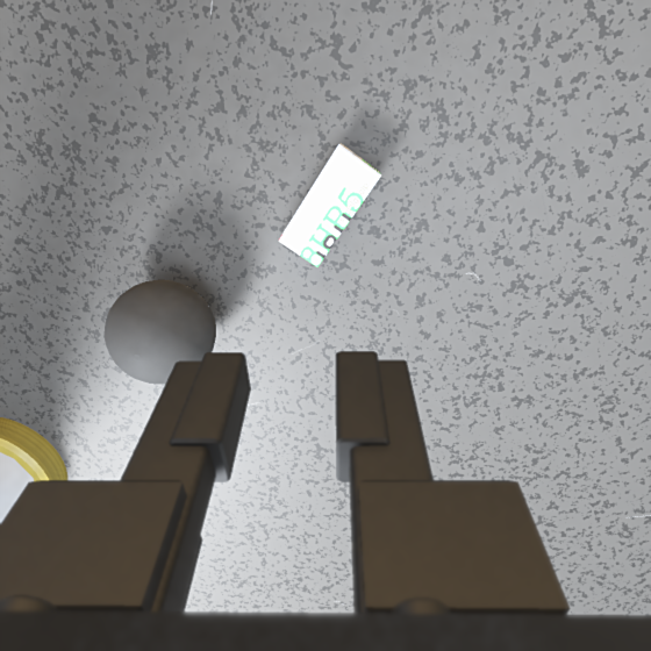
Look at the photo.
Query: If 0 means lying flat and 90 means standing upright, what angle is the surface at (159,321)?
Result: 43 degrees
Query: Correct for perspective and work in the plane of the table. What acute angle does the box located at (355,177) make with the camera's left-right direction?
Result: 56 degrees
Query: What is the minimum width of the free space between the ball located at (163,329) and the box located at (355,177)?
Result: 2 inches
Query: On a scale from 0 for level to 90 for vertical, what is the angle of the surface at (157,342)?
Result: 25 degrees
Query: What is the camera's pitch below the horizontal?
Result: 65 degrees
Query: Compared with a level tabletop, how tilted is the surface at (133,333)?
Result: 24 degrees
